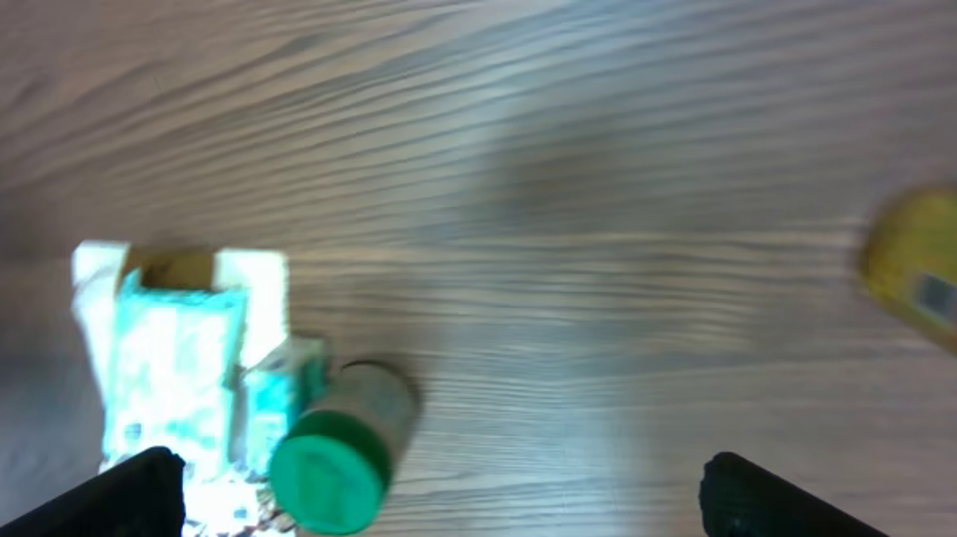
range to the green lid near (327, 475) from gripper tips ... 19.9 centimetres
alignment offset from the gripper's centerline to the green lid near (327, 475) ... 6.7 centimetres left, 13.2 centimetres down
